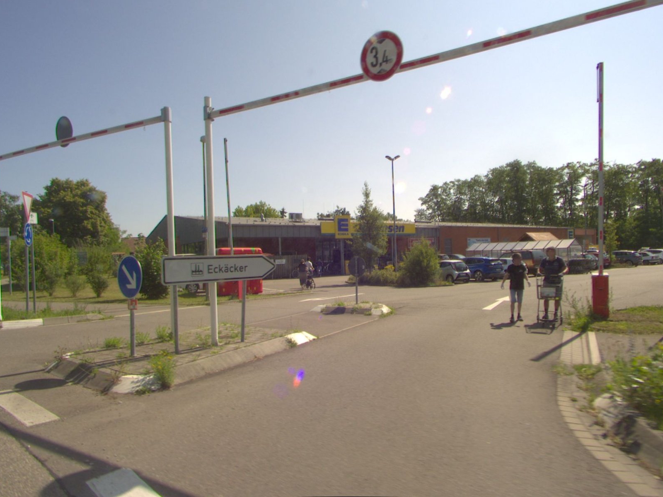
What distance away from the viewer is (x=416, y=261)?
24429 millimetres

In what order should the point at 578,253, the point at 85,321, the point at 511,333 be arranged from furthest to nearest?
the point at 578,253 → the point at 85,321 → the point at 511,333

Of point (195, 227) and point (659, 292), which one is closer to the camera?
point (659, 292)

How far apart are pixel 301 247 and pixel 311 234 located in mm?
6126

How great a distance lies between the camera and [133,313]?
11.9 meters

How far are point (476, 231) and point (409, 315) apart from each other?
51.4 meters

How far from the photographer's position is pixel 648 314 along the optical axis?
1014 centimetres

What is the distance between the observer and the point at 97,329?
356 inches

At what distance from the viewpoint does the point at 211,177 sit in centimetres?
667

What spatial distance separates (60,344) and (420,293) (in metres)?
14.7

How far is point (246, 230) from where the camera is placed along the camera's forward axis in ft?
112

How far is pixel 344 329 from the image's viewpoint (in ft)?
29.4

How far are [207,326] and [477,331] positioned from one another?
5981 millimetres

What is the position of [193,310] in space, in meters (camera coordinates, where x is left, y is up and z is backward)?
(4.26, -1.85, -12.75)

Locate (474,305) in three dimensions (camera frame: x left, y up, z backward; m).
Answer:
(-4.66, -1.79, -13.01)

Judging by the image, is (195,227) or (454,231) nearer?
(195,227)

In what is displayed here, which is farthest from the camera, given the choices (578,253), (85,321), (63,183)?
(63,183)

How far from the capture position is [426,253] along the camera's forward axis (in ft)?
81.4

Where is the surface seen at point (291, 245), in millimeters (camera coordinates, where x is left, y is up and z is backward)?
(4153, 245, -42754)

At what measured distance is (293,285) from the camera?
27.8 meters

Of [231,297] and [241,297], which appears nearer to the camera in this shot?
[241,297]

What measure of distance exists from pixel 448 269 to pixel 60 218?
47.5 metres

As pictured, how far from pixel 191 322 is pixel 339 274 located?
2988cm
